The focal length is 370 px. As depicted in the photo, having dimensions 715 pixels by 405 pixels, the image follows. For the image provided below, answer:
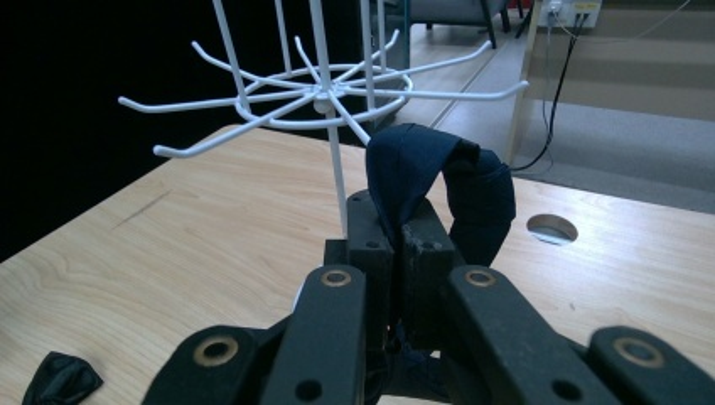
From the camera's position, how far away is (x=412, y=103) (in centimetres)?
222.4

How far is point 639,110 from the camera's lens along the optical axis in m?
1.246

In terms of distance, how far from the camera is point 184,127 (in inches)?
44.63

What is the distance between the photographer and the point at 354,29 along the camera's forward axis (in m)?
1.383

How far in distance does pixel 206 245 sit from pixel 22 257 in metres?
0.222

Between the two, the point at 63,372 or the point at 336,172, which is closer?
the point at 336,172

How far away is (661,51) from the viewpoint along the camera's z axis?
1123mm

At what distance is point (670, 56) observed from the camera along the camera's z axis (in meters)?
1.121

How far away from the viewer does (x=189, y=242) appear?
423 millimetres

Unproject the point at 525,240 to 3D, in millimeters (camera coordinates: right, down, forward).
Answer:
(176, 40, 381)

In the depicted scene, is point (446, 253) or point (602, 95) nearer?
point (446, 253)

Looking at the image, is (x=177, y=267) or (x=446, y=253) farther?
(x=177, y=267)

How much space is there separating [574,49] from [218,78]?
46.94 inches

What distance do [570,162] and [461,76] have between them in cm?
115.5

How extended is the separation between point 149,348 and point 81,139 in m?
0.794

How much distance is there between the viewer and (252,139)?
614 mm

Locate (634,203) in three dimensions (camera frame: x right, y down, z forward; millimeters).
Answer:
(315, 1, 411)
